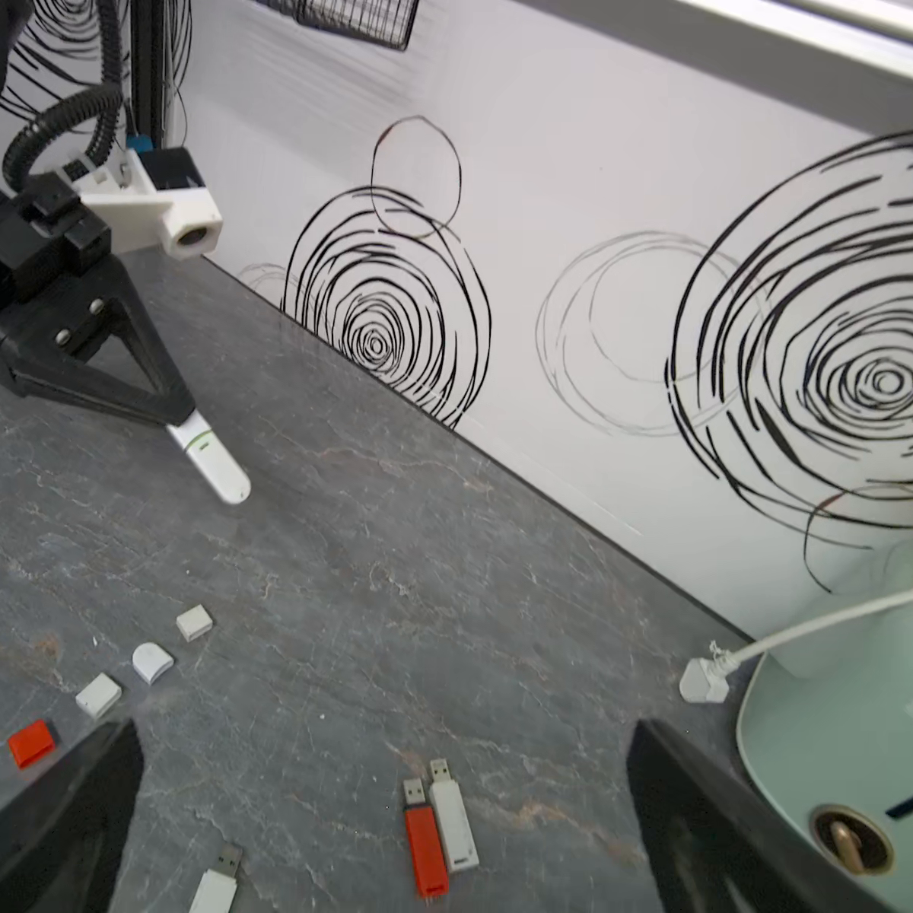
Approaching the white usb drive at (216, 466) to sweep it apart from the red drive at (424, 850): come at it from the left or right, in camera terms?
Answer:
Right.
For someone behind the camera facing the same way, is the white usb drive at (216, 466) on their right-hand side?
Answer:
No.
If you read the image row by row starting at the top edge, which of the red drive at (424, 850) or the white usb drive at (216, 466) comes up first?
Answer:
The white usb drive.
